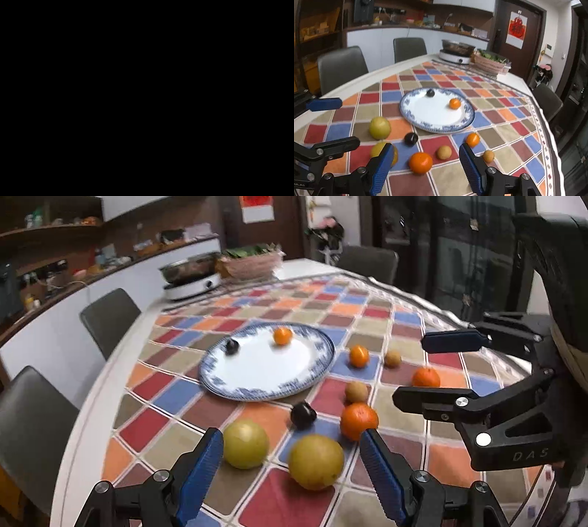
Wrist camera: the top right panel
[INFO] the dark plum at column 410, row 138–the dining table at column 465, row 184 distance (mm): 138
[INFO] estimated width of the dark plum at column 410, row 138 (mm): 27
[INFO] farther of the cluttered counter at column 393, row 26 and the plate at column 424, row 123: cluttered counter
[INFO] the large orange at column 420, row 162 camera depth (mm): 192
